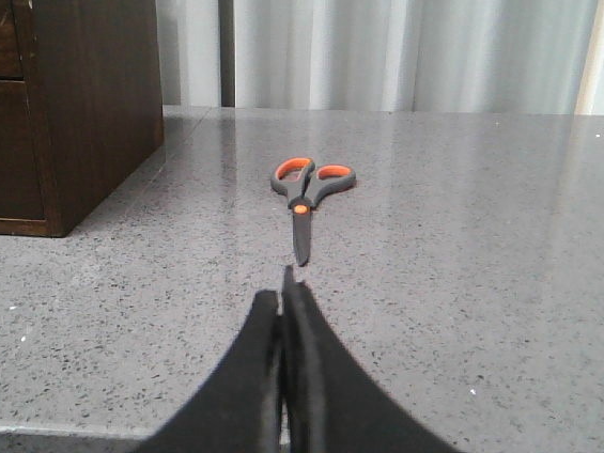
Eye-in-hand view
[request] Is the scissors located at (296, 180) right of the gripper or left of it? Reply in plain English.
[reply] Should be right.
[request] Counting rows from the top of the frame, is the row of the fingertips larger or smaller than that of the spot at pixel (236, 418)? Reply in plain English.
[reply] The row number is smaller for the fingertips.
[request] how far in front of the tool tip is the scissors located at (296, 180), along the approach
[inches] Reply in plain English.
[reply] The scissors located at (296, 180): 13.8in.
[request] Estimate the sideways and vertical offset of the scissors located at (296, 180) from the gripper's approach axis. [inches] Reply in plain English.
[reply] You'd move 0.5in right and 3.6in down.
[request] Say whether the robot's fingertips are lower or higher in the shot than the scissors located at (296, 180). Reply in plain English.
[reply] In the shot, the robot's fingertips appear lower than the scissors located at (296, 180).
